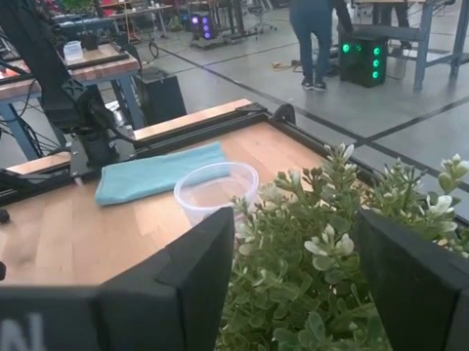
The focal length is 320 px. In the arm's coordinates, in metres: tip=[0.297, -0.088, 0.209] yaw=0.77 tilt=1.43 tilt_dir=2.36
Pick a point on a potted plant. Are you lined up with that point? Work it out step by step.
Potted plant: at (299, 305)
Spot straight below the gripper: (306, 290)
Offset right in the image ≈ -0.003 m
Offset up in the image ≈ -0.001 m
Image right, in the arm's axes = (cos(yaw), sin(yaw)) = (cos(0.77), sin(0.77)) = (0.718, 0.696)
Image up, in the arm's axes = (-sin(yaw), cos(yaw)) = (-0.696, 0.718)
Move = offset right · image right + offset up · image up = -0.003 · (0.718, 0.696) + (-0.001) · (-0.696, 0.718) = (-0.001, -0.003) m
New position = tip + move = (0.297, -0.088) + (-0.001, -0.003) = (0.296, -0.091) m
Distance to move = √((-0.001)² + (-0.003)²) = 0.003 m
Lined up (within 0.02 m)? 0.003 < 0.02, so yes
